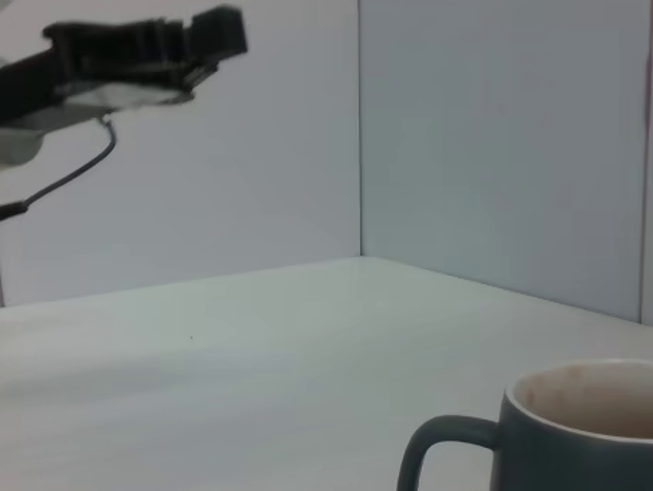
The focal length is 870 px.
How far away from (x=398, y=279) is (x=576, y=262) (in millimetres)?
198

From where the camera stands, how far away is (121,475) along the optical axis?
0.434 metres

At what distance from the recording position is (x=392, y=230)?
0.937 meters

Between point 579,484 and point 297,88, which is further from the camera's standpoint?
point 297,88

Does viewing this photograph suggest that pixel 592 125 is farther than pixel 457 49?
No

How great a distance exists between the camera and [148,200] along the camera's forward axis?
856 millimetres

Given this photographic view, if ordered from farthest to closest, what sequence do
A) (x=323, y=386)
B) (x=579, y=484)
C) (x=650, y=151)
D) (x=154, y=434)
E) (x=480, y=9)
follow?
1. (x=480, y=9)
2. (x=650, y=151)
3. (x=323, y=386)
4. (x=154, y=434)
5. (x=579, y=484)

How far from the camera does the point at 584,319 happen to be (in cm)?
70.0

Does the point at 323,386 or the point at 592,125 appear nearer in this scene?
the point at 323,386

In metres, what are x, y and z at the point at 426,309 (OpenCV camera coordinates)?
(0.087, 0.055, 0.749)

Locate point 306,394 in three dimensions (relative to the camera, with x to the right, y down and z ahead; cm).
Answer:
(-1.3, 9.4, 54.7)

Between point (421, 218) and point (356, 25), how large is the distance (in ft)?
0.723

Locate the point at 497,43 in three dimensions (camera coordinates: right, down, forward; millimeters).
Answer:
(148, -175, 771)

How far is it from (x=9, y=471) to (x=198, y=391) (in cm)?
14.3

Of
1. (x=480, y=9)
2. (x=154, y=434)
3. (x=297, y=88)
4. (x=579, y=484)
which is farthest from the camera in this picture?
(x=297, y=88)

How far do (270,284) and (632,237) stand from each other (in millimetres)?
351

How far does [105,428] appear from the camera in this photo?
498 millimetres

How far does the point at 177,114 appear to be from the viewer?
2.803ft

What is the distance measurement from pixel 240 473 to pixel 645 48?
43.2 centimetres

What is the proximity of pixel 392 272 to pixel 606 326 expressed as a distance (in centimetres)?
27.7

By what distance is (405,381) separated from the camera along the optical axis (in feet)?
1.856

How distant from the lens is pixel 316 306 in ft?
2.542

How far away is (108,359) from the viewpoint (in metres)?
0.635
